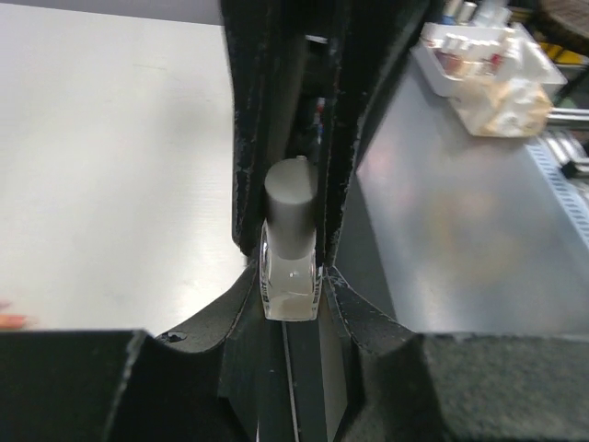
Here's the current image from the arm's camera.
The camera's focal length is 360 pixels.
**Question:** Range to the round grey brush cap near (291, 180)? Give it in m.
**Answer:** The camera is 0.096 metres from the round grey brush cap near (291, 180).

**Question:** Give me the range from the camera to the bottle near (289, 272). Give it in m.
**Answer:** It's roughly 0.116 metres from the lens.

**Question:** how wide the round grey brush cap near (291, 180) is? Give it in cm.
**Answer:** Something like 1.3 centimetres.

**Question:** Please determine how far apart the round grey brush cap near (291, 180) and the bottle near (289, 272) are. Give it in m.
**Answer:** ~0.034 metres

